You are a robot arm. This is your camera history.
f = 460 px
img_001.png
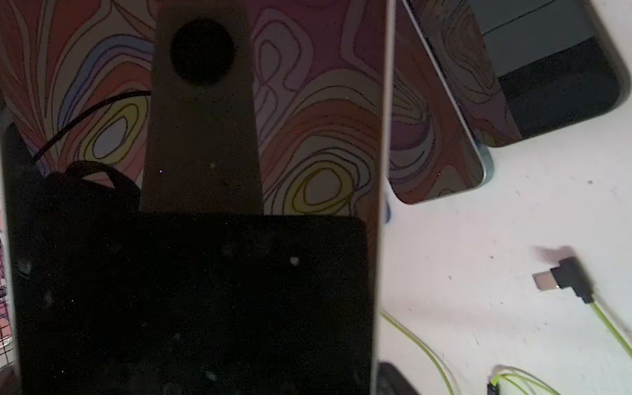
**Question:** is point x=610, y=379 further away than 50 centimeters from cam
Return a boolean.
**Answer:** False

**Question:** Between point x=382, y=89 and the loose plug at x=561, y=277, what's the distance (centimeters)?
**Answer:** About 21.9 centimeters.

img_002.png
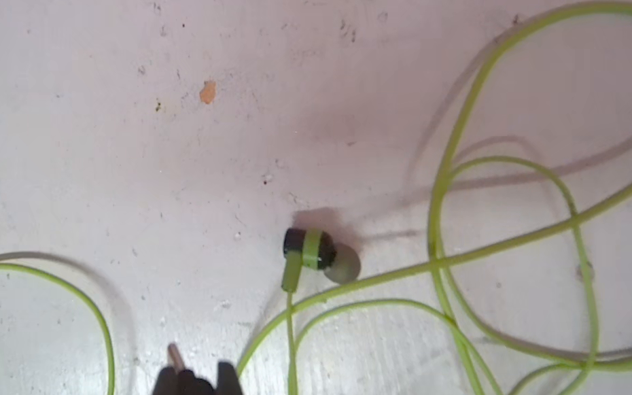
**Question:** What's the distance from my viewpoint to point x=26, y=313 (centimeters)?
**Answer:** About 17.5 centimeters.

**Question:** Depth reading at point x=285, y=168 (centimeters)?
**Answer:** About 16.3 centimeters.

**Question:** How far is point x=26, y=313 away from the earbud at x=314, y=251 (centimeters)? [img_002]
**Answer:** About 12.3 centimeters.

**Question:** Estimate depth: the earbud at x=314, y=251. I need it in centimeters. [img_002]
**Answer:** About 15.7 centimeters.

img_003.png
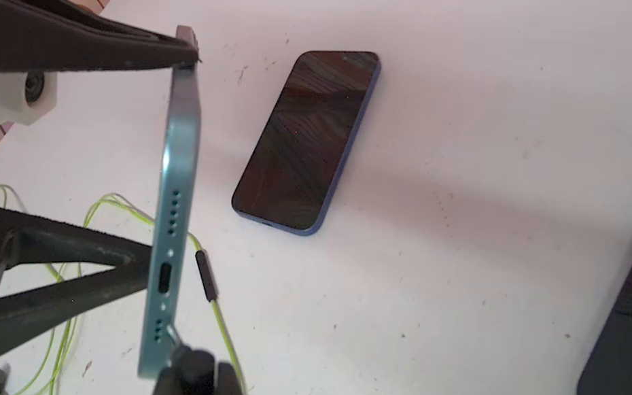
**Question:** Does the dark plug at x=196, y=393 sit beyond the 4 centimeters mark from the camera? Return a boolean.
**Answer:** True

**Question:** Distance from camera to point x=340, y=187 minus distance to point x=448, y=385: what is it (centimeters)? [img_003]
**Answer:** About 6.9 centimeters.

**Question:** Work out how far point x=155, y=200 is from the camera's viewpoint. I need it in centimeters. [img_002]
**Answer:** About 16.6 centimeters.

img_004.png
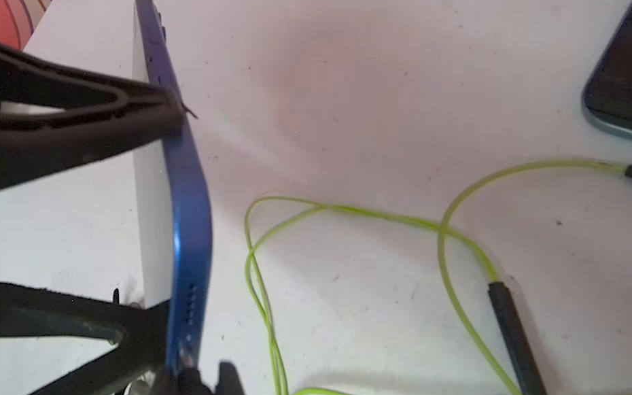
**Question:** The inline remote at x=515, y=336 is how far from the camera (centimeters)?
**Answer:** About 19.5 centimeters.

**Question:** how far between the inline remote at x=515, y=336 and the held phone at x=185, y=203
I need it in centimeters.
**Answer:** About 14.7 centimeters.

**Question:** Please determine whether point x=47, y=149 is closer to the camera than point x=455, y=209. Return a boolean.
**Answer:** True

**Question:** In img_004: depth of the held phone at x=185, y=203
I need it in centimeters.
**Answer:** About 9.1 centimeters.

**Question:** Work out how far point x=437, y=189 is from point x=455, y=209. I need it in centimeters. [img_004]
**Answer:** About 1.1 centimeters.

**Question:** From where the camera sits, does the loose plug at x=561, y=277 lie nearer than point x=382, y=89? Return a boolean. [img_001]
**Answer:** False

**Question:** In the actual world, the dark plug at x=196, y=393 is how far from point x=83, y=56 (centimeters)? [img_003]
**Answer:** About 8.7 centimeters.

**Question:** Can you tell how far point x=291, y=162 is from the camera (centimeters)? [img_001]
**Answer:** About 9.2 centimeters.

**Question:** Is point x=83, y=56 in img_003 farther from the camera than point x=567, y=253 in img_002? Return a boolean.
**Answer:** False

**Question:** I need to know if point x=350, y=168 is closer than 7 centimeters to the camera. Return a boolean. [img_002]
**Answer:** False

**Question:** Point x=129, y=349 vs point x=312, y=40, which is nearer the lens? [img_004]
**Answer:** Point x=129, y=349.

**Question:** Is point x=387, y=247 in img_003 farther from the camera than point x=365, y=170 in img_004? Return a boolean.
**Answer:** True

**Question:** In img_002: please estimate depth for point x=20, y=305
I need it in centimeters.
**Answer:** About 17.5 centimeters.

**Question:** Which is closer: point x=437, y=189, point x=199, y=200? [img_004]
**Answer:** Point x=199, y=200.

